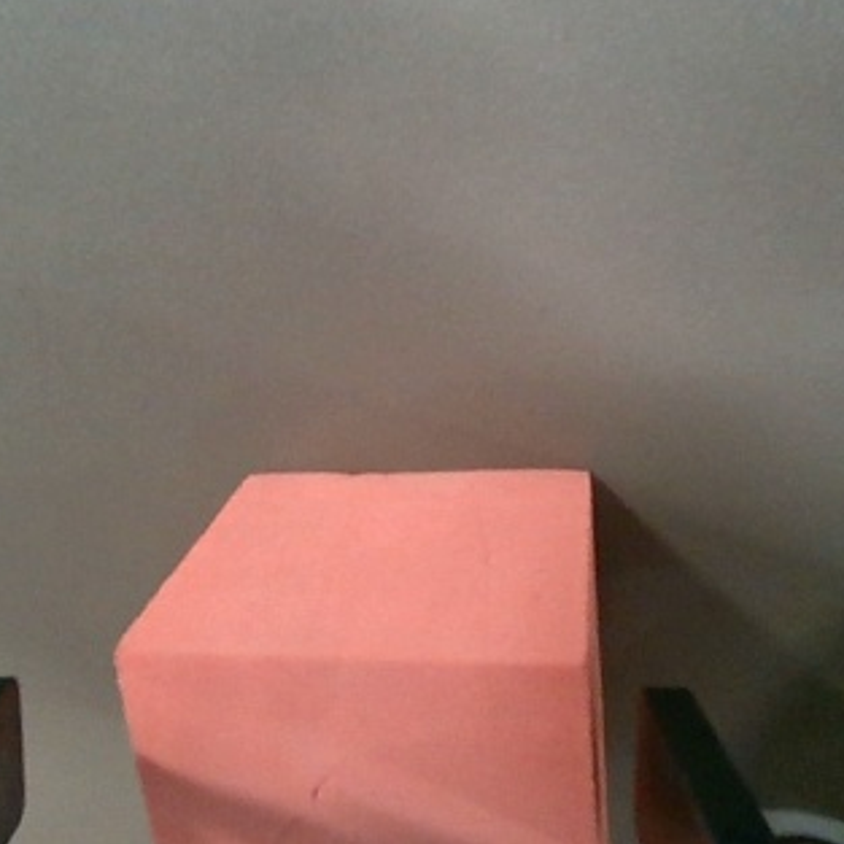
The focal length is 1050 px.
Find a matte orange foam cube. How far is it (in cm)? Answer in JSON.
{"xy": [362, 670], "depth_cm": 12.6}
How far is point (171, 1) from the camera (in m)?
0.17
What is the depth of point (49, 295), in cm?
18.7
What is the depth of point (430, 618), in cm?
13.4
